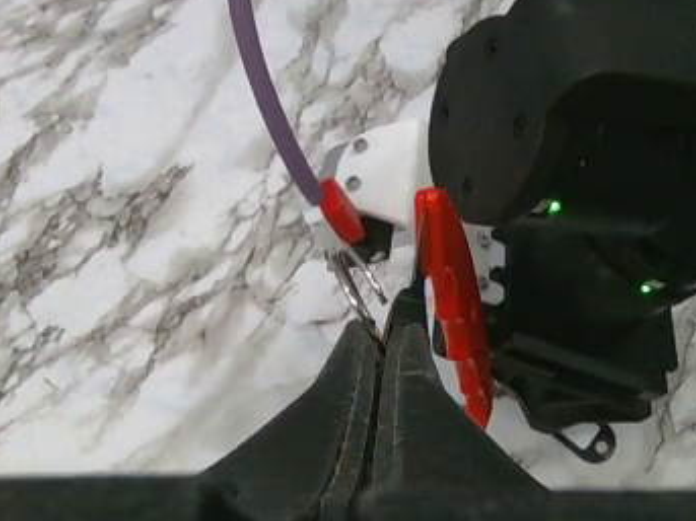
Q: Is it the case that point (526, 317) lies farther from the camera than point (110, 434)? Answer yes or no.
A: no
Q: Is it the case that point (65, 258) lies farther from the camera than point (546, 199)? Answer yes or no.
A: yes
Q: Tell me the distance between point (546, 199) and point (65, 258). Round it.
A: 35 cm
